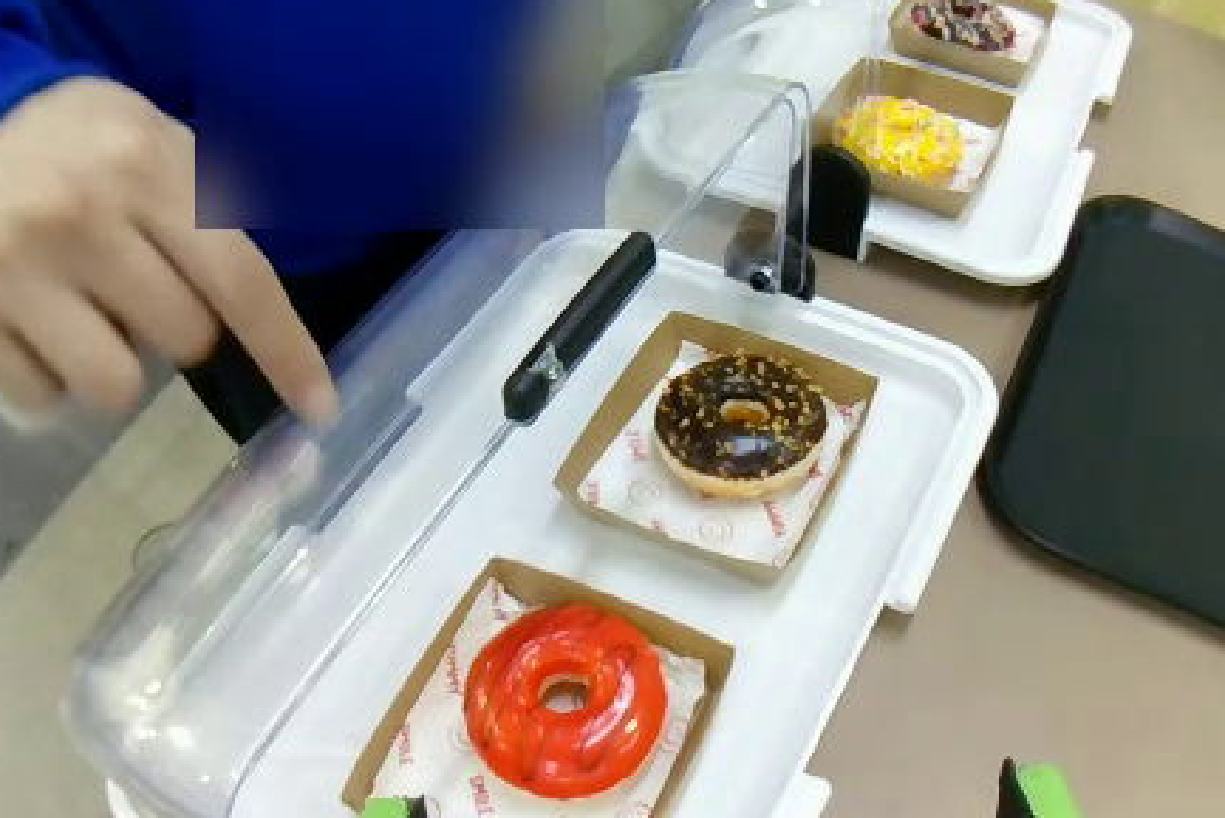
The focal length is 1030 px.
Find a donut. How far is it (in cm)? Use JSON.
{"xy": [553, 751], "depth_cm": 43.0}
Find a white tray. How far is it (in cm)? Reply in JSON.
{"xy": [1011, 239], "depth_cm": 66.6}
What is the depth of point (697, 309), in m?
0.616
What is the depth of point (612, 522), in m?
0.529
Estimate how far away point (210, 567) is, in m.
0.328
